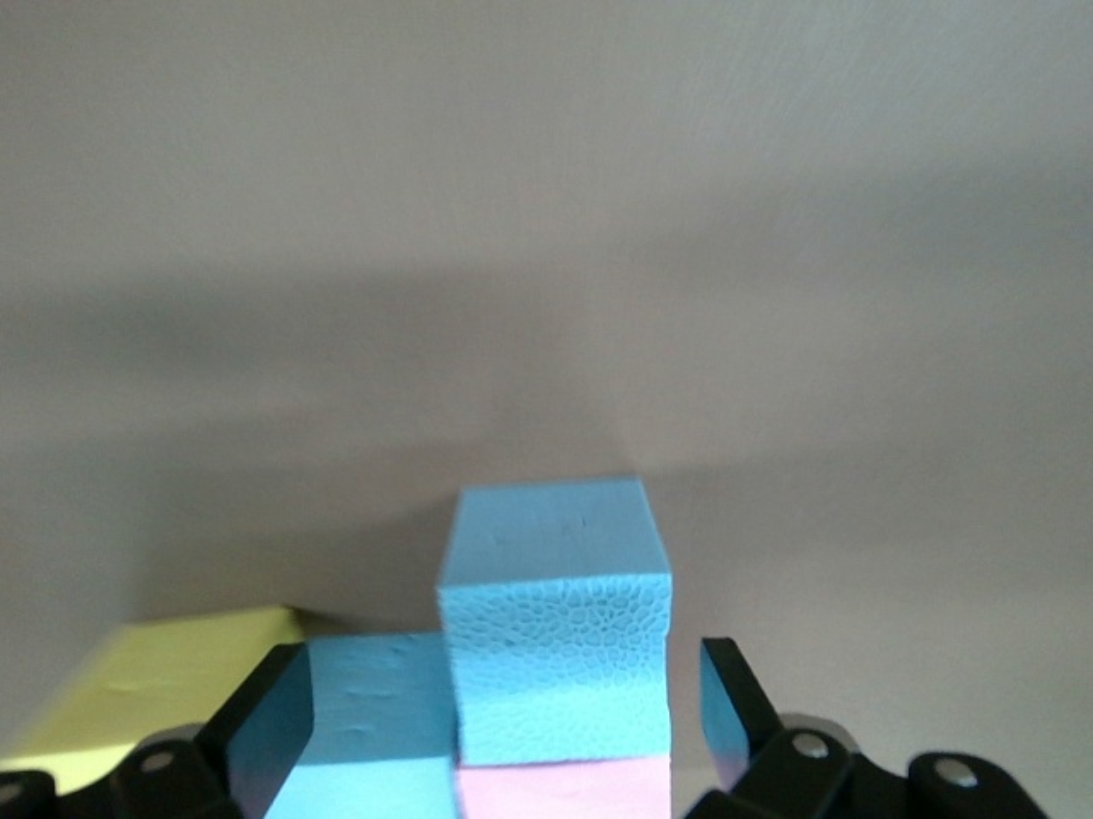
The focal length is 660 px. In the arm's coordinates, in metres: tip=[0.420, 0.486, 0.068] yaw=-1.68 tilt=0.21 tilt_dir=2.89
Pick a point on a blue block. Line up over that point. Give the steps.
Blue block: pixel (555, 579)
Going straight down, the gripper lands at: (510, 628)
Offset right in the image ≈ 0.012 m
Offset up in the image ≈ 0.014 m
Image right, in the arm's axes = (cos(yaw), sin(yaw)) = (cos(-1.68), sin(-1.68)) = (-0.109, -0.994)
Image up, in the arm's axes = (-sin(yaw), cos(yaw)) = (0.994, -0.109)
Move = offset right · image right + offset up · image up = 0.012 · (-0.109, -0.994) + 0.014 · (0.994, -0.109) = (0.013, -0.013) m
New position = tip + move = (0.420, 0.486) + (0.013, -0.013) = (0.433, 0.473) m
Distance to move = √(0.013² + (-0.013)²) = 0.018 m
Lined up before moving (within 0.02 m)? 0.018 < 0.02, so yes
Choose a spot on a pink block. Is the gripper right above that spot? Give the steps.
Pink block: pixel (617, 789)
Going straight down, the gripper lands at: (510, 628)
Offset right in the image ≈ 0.029 m
Offset up in the image ≈ -0.057 m
Image right, in the arm's axes = (cos(yaw), sin(yaw)) = (cos(-1.68), sin(-1.68)) = (-0.109, -0.994)
Image up, in the arm's axes = (-sin(yaw), cos(yaw)) = (0.994, -0.109)
Move = offset right · image right + offset up · image up = 0.029 · (-0.109, -0.994) + (-0.057) · (0.994, -0.109) = (-0.060, -0.023) m
New position = tip + move = (0.420, 0.486) + (-0.060, -0.023) = (0.360, 0.463) m
Distance to move = √((-0.060)² + (-0.023)²) = 0.064 m
Lined up (within 0.02 m)? 0.064 ≥ 0.02, so no
